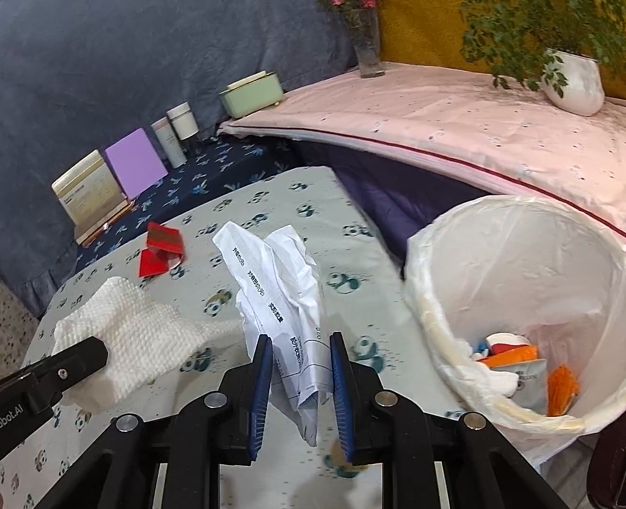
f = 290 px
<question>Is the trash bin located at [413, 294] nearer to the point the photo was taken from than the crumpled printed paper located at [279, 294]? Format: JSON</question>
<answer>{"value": false}</answer>
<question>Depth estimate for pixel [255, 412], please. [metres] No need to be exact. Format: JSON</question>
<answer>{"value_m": 0.07}</answer>
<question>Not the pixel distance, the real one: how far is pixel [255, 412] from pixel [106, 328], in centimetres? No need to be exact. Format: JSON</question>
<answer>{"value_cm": 12}</answer>
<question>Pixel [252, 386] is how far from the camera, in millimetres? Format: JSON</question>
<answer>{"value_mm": 81}</answer>
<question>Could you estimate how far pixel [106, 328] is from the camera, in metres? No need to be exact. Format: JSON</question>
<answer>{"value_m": 0.14}</answer>
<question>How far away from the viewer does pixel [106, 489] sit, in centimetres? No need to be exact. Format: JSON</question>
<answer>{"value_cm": 3}</answer>
